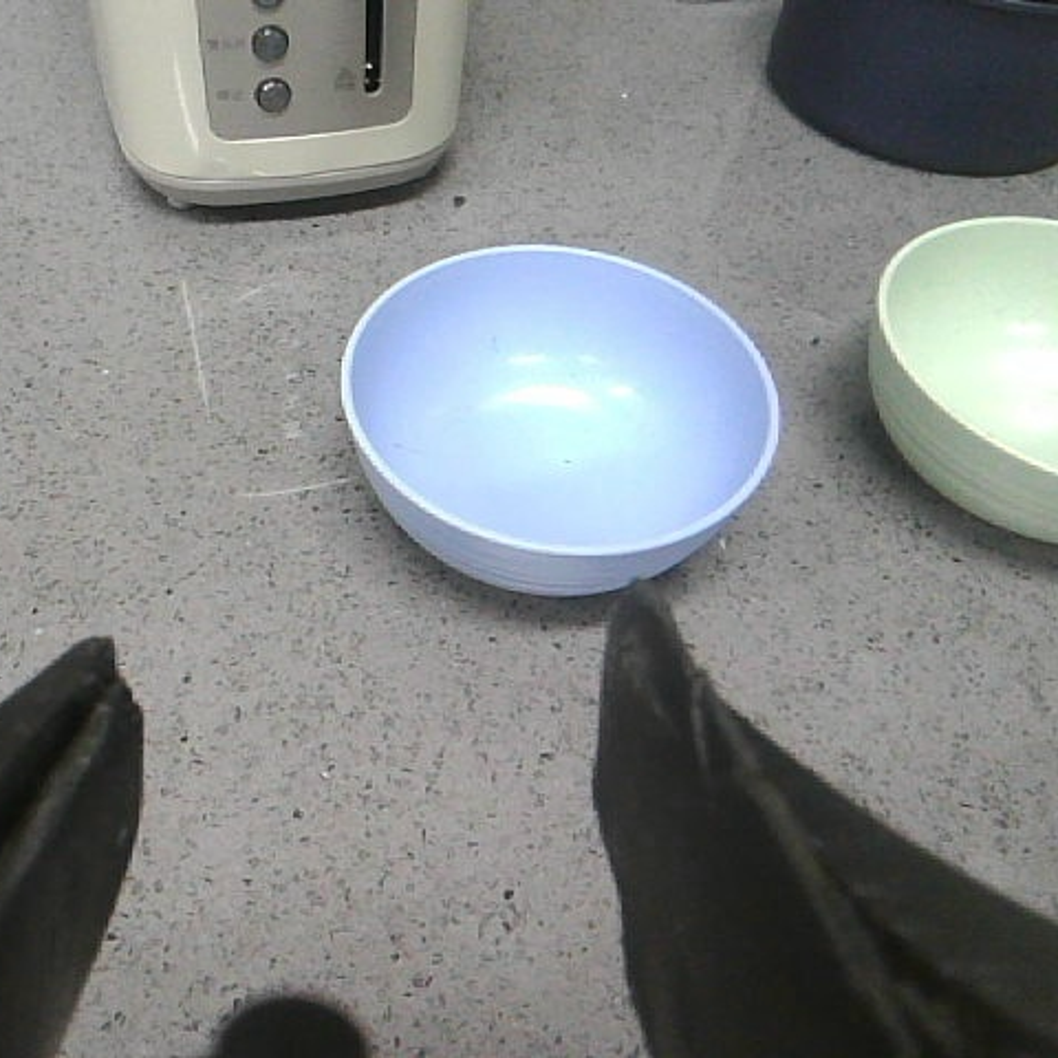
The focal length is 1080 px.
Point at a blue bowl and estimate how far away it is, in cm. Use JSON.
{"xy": [563, 413], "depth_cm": 38.7}
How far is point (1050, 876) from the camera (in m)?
0.294
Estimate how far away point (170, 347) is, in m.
0.419
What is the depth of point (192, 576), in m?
0.351
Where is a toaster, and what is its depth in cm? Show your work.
Pixel: (241, 100)
Edges: (109, 102), (457, 102)
Span in the image = 457 − 109 = 348 px
True span ≈ 14.3 cm
Depth = focal length × true span / span in the image = 1080 × 14.3 / 348 = 44.4 cm
